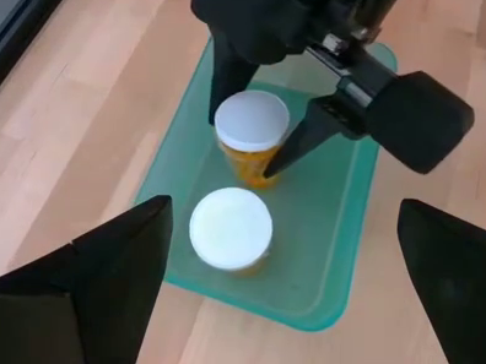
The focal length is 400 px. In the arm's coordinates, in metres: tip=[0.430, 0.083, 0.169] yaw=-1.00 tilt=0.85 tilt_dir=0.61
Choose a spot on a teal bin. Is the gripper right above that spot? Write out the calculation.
Teal bin: pixel (297, 292)
Spot straight below the gripper: (278, 305)
Offset right in the image ≈ 0.013 m
Offset up in the image ≈ 0.009 m
Image right, in the arm's axes = (cos(yaw), sin(yaw)) = (cos(-1.00), sin(-1.00)) = (0.540, -0.841)
Image up, in the arm's axes = (-sin(yaw), cos(yaw)) = (0.841, 0.540)
Move = offset right × image right + offset up × image up = 0.013 × (0.540, -0.841) + 0.009 × (0.841, 0.540) = (0.015, -0.006) m
New position = tip + move = (0.430, 0.083) + (0.015, -0.006) = (0.445, 0.077) m
Length of the move = √(0.015² + (-0.006)²) = 0.016 m
Lined up (within 0.02 m)? 0.016 < 0.02, so yes
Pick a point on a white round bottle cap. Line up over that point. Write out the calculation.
White round bottle cap: pixel (231, 218)
Spot straight below the gripper: (278, 305)
Offset right in the image ≈ -0.025 m
Offset up in the image ≈ 0.036 m
Image right, in the arm's axes = (cos(yaw), sin(yaw)) = (cos(-1.00), sin(-1.00)) = (0.540, -0.841)
Image up, in the arm's axes = (-sin(yaw), cos(yaw)) = (0.841, 0.540)
Move = offset right × image right + offset up × image up = -0.025 × (0.540, -0.841) + 0.036 × (0.841, 0.540) = (0.017, 0.040) m
New position = tip + move = (0.430, 0.083) + (0.017, 0.040) = (0.447, 0.123) m
Length of the move = √(0.017² + 0.040²) = 0.043 m
Already lined up (within 0.02 m)? 0.043 ≥ 0.02, so no
